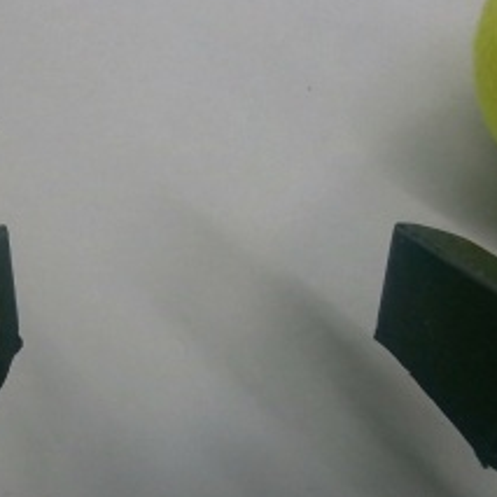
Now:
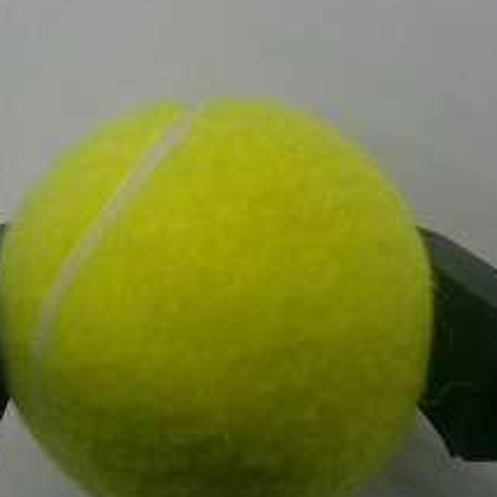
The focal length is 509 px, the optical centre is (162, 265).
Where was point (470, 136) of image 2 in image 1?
out of view
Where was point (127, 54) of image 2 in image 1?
out of view
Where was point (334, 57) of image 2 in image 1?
out of view
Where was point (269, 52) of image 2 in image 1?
out of view
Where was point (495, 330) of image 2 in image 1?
on the gripper
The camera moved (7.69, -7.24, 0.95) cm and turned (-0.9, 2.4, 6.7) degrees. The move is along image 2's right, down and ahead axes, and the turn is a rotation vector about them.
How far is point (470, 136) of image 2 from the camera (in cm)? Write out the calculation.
Same point in image 1: out of view, so can't triangulate
Estimated depth ≈ 12.4 cm
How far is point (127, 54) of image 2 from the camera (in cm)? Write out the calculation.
Same point in image 1: out of view, so can't triangulate
Estimated depth ≈ 16.3 cm
